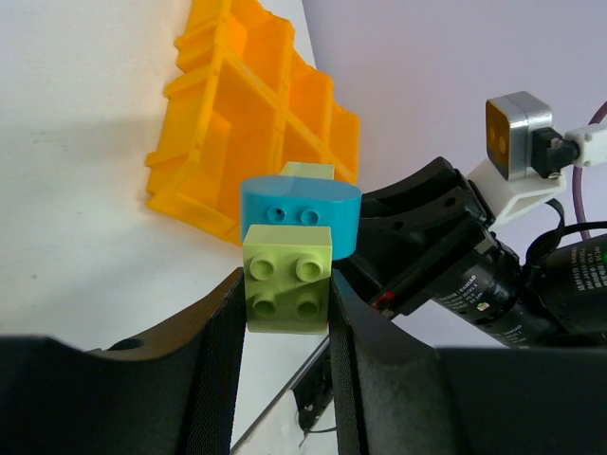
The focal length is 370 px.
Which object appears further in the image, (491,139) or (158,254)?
(158,254)

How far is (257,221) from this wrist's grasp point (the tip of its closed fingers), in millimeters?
28

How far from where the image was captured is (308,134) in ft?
1.760

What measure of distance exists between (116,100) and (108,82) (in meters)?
0.018

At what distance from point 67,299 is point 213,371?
286 mm

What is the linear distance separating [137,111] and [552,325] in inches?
16.34

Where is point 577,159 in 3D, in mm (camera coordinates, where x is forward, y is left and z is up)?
(201, -151, 39)

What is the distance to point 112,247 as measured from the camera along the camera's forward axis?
0.348 meters

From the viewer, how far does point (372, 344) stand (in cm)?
7.7

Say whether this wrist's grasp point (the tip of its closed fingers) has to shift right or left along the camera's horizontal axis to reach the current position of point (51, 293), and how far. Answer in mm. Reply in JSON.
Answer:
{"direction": "left", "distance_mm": 199}

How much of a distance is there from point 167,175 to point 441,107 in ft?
1.778

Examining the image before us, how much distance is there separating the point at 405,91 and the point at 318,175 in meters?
0.586

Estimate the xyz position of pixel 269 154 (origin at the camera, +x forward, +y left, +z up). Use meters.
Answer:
(0.450, 0.039, 0.092)

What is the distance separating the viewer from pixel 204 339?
3.18 inches

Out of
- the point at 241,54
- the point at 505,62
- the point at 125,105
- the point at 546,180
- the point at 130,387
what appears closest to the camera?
the point at 130,387

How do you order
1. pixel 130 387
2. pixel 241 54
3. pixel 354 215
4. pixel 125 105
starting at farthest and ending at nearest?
pixel 241 54 > pixel 125 105 > pixel 354 215 > pixel 130 387

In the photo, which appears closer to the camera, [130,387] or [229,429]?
[130,387]

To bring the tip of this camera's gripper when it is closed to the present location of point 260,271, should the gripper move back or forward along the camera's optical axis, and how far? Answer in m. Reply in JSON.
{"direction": "back", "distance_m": 0.019}

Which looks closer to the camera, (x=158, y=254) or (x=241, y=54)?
(x=158, y=254)

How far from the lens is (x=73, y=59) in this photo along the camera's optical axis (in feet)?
1.091

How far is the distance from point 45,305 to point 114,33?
10.62 inches

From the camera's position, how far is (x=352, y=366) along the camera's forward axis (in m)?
0.078

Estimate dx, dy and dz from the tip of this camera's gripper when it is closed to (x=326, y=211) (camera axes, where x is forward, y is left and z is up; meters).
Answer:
(0.007, -0.016, 0.025)

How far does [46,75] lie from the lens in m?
0.312

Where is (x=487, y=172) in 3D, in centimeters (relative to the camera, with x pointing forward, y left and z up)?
(23.3, -11.7, 3.6)

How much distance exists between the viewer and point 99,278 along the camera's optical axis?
33.5 cm

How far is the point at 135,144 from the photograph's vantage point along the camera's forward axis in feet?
1.244
